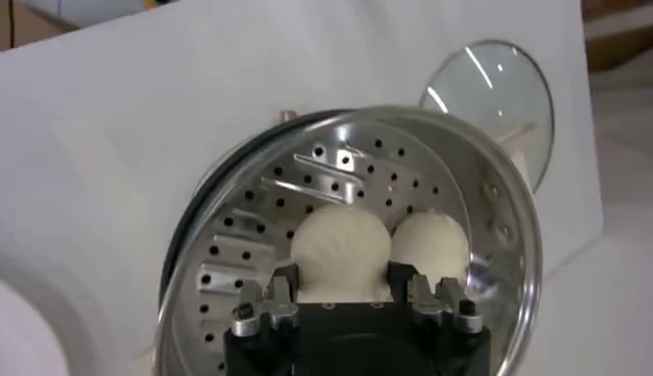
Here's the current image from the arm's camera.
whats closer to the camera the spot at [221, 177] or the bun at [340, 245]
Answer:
the spot at [221, 177]
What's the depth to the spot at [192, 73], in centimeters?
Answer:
roughly 35.7 cm
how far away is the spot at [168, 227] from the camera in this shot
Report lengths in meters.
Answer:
roughly 0.371 m
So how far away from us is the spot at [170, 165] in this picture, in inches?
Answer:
roughly 14.3 in
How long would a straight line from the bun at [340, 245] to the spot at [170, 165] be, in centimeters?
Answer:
roughly 23.4 cm
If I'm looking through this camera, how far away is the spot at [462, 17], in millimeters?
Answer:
roughly 476 mm
